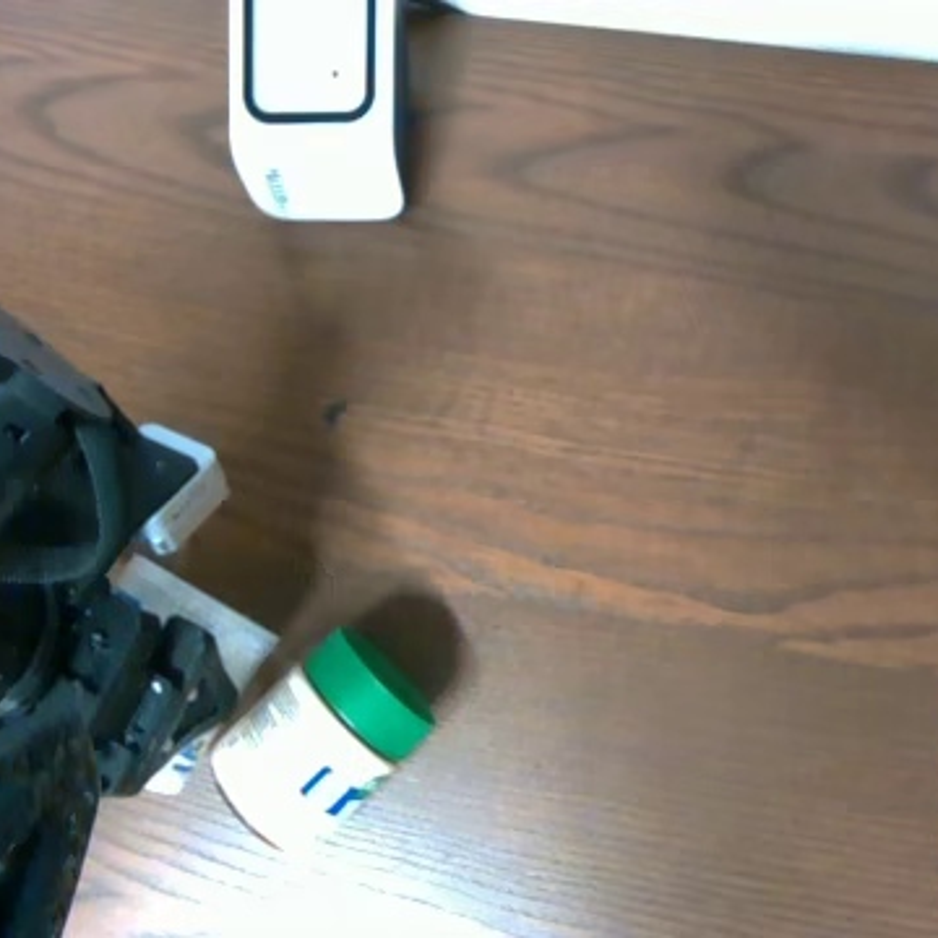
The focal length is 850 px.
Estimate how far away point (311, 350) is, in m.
0.48
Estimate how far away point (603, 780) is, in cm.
41.3
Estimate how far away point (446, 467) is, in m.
0.46
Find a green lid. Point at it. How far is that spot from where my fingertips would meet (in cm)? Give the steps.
Where the fingertips would meet: at (503, 776), depth ~ 9.5 cm
Green lid: at (360, 681), depth ~ 37.7 cm
Ahead = object depth - fingertip depth = 37.7 - 9.5 = 28.2 cm
Right of the fingertips ~ -6.4 cm
Down from the fingertips ~ 6.2 cm
Distance = sqrt(ahead**2 + right**2 + down**2) = sqrt(28.2**2 + (-6.4)**2 + 6.2**2) = 29.6 cm
